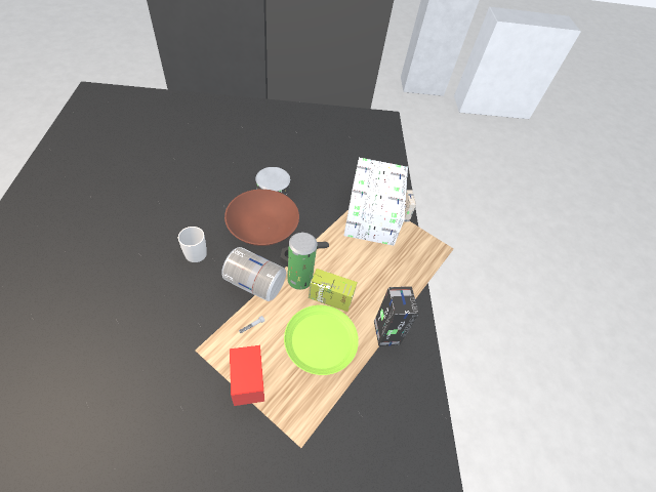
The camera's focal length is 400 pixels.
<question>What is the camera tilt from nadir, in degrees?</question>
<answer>37°.</answer>
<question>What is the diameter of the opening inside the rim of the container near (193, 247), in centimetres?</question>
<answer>4.8 centimeters.</answer>
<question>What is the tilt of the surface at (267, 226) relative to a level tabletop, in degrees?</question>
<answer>0°.</answer>
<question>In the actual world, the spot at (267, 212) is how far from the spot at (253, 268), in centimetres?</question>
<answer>21.8 centimeters.</answer>
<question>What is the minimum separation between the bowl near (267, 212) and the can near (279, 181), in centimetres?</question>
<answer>1.4 centimeters.</answer>
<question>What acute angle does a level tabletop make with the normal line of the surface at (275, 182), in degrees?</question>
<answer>89°.</answer>
